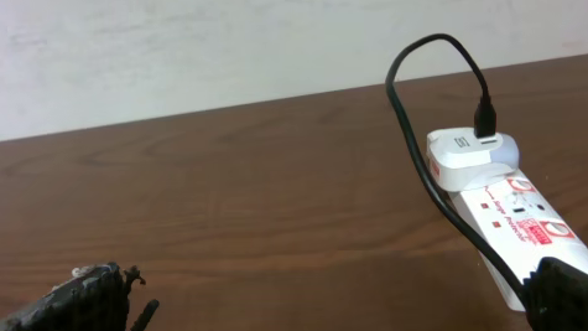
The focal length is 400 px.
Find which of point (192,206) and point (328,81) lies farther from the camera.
Point (328,81) is deeper.
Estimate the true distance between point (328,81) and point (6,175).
Around 0.468 meters, point to point.
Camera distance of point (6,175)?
Estimated at 0.576 meters.
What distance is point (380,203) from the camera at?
The depth is 0.362 meters.
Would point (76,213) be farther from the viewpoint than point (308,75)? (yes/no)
No
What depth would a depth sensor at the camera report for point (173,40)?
Its depth is about 0.567 meters.
